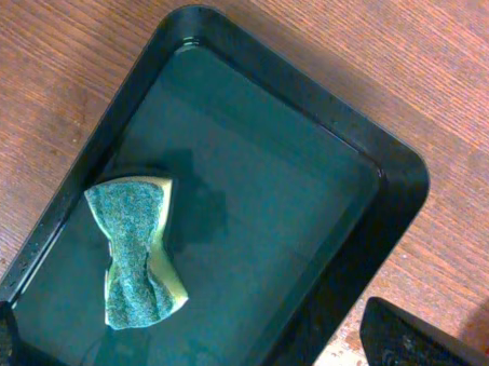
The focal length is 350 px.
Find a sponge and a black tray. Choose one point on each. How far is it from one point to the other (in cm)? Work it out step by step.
Sponge: pixel (130, 200), depth ~ 21.1 cm
Black tray: pixel (302, 188), depth ~ 24.6 cm
Offset across the image ~ 11.5 cm
Depth offset = 24.6 - 21.1 = 3.5 cm
Distance = sqrt(offset across the image**2 + depth offset**2) = sqrt(11.5**2 + 3.5**2) = 12.0 cm
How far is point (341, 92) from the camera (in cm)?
24.4
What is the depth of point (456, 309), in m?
0.263
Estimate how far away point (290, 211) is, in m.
0.247
